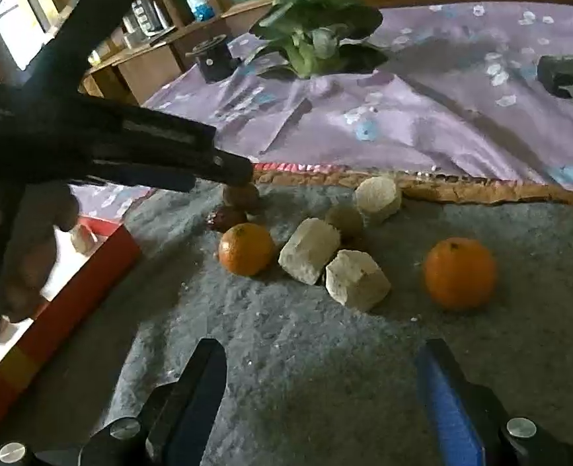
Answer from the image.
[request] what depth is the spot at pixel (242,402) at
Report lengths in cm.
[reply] Estimated at 18.7 centimetres.
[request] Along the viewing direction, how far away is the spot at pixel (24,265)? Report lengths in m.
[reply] I'd say 0.160 metres.
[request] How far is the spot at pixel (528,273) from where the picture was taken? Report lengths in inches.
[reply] Roughly 6.9 inches.
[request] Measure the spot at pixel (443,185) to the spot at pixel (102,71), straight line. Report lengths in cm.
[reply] Somewhere around 228.8 centimetres.
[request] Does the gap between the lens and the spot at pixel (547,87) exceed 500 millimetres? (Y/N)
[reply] N
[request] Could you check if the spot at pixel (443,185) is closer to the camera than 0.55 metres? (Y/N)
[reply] Y
